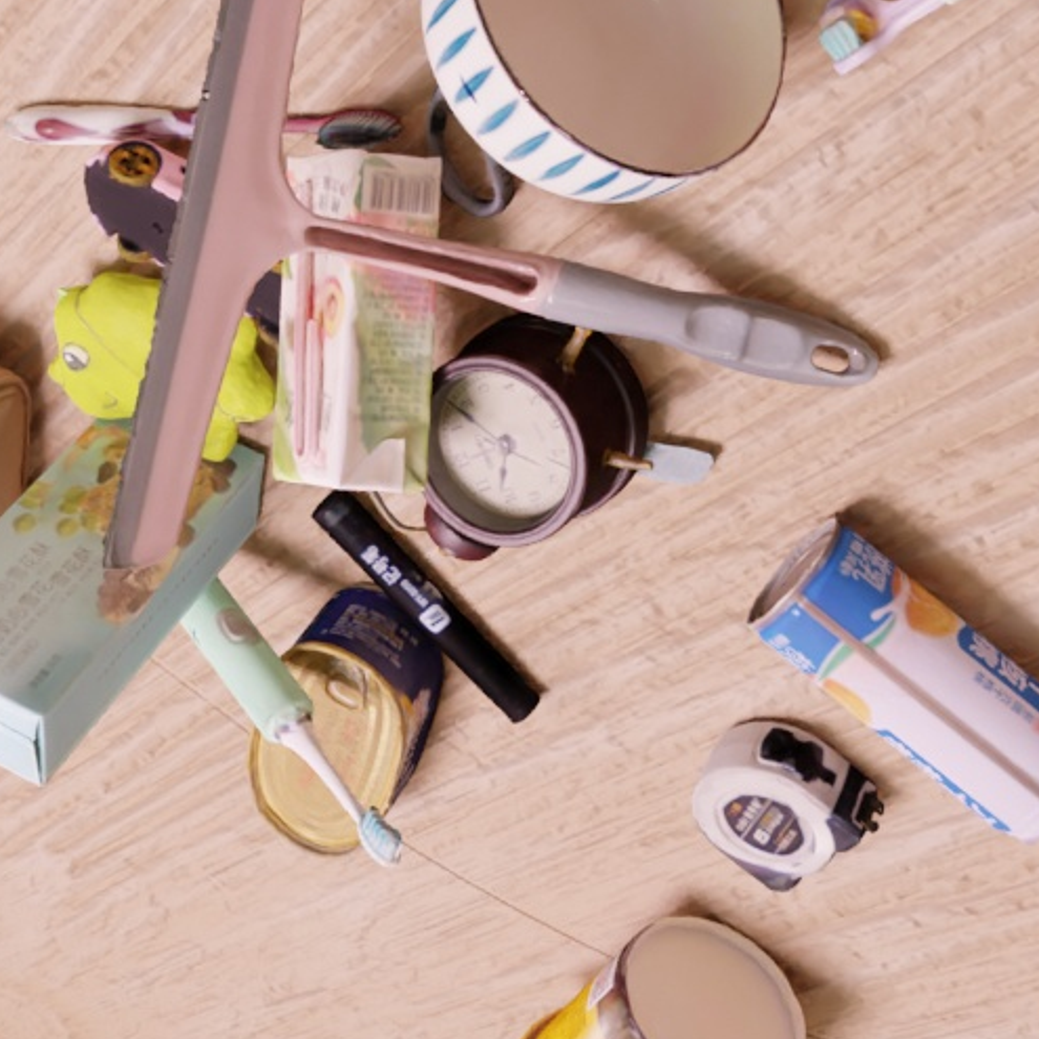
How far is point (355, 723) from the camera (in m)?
0.868
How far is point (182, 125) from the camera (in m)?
0.741
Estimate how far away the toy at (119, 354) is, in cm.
81.7
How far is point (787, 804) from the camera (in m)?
0.789
